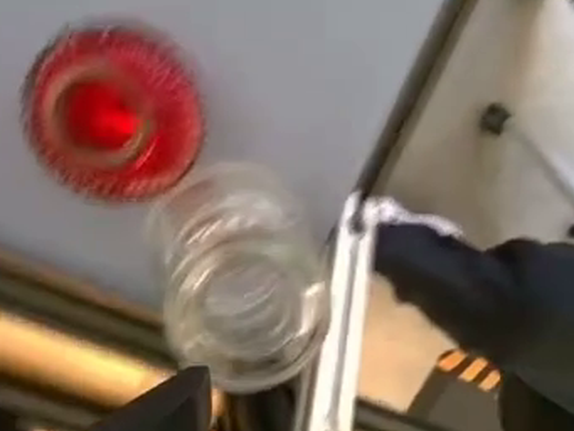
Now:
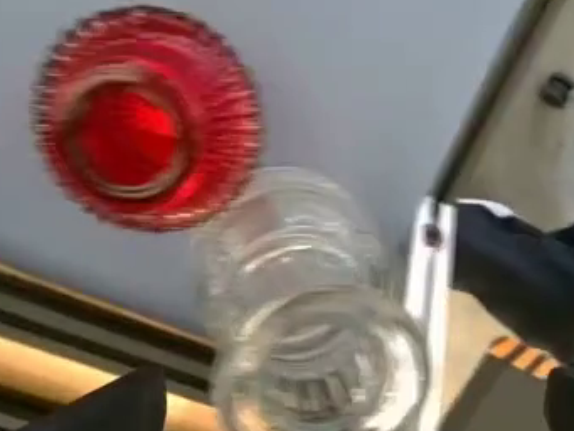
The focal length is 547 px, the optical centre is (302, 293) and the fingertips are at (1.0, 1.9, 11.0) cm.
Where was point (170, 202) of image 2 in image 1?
[130, 173]
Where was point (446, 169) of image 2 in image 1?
[371, 168]
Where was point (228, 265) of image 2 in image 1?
[177, 234]
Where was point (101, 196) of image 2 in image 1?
[79, 162]
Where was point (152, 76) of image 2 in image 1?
[119, 78]
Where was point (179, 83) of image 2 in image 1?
[139, 84]
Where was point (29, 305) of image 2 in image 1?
[2, 280]
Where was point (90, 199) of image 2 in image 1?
[63, 170]
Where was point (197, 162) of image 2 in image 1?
[152, 144]
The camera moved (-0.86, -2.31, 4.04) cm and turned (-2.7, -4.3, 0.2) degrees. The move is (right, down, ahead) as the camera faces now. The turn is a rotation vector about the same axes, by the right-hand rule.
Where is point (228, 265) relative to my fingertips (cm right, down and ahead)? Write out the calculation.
Match in image 1: (177, 234)
Lens distortion: small
With the camera's turn undone = (177, 234) rotated by (2.7, 4.3, -0.2) degrees = (219, 209)
Shift in y = 209 − 265 = -56 px
Pixels from centre = 209 − 293 = -84 px
Depth = (focal length × move down − pixels from centre × move ahead) ÷ shift = (547 × (-2.31) − (-84) × 4.04) ÷ (-56) = (-1263.57 − (-339.36)) ÷ (-56) = -924.21 ÷ (-56) = 16.5 cm
Right of the camera = (x − centre x) × depth ÷ focal length = (228 − 302) × 16.5 ÷ 547 = -2.2 cm
Down from the camera = (y − centre y) × depth ÷ focal length = (265 − 293) × 16.5 ÷ 547 = -0.8 cm
From the fingertips = (right, down, depth) − fingertips = (-2.2, -0.8, 16.5) − (1.0, 1.9, 11.0) = (-3.2, -2.7, 5.5) cm
Between the fingers? no
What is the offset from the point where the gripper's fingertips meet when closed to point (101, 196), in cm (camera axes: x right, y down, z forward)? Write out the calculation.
Match in image 1: (79, 162)
Lens distortion: small
With the camera's turn undone = (79, 162) rotated by (2.7, 4.3, -0.2) degrees = (123, 139)
Shift in y = 139 − 196 = -57 px
Pixels from centre = 139 − 293 = -154 px
Depth = (focal length × move down − pixels from centre × move ahead) ÷ shift = (547 × (-2.31) − (-154) × 4.04) ÷ (-57) = (-1263.57 − (-622.16)) ÷ (-57) = -641.41 ÷ (-57) = 11.3 cm
Right of the camera = (x − centre x) × depth ÷ focal length = (101 − 302) × 11.3 ÷ 547 = -4.2 cm
Down from the camera = (y − centre y) × depth ÷ focal length = (196 − 293) × 11.3 ÷ 547 = -2.0 cm
From the fingertips = (right, down, depth) − fingertips = (-4.2, -2.0, 11.3) − (1.0, 1.9, 11.0) = (-5.2, -3.9, 0.3) cm
Between the fingers? no
